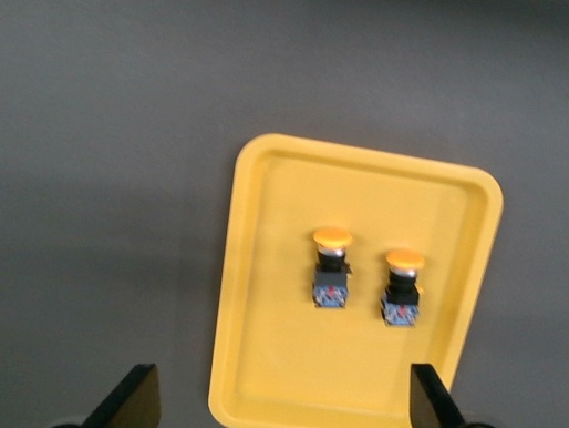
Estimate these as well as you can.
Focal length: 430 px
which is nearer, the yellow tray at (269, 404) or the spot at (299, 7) The spot at (299, 7).
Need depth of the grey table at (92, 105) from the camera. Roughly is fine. Approximately 44 centimetres.
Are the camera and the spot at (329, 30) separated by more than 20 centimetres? Yes.
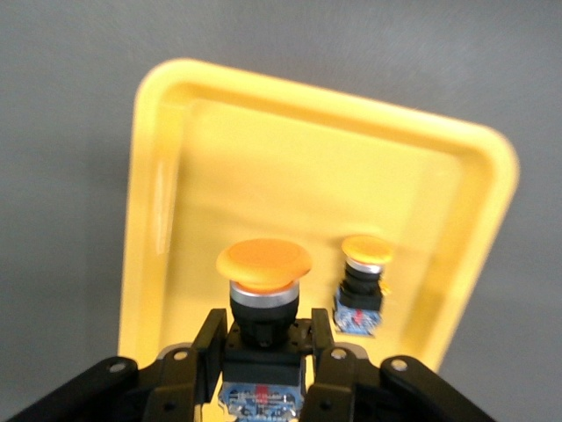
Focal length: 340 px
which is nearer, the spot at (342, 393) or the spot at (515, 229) The spot at (342, 393).
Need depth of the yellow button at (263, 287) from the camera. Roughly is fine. Approximately 13 centimetres.
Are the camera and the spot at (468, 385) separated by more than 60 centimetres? No.
